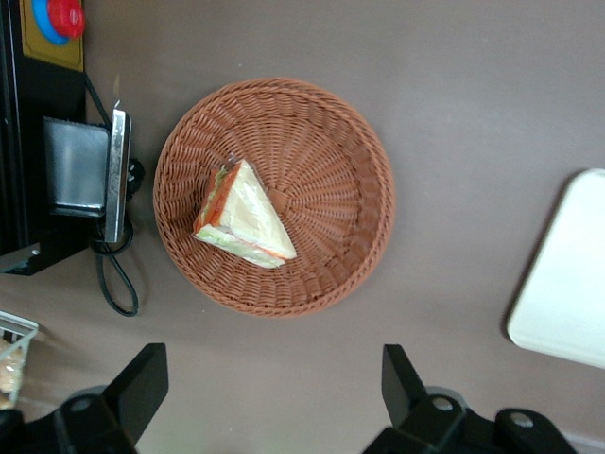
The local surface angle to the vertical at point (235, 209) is 18°.
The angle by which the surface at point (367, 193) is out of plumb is 28°.
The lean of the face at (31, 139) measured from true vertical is 2°.
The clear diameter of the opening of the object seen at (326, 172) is 273 mm.
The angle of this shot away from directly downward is 14°.
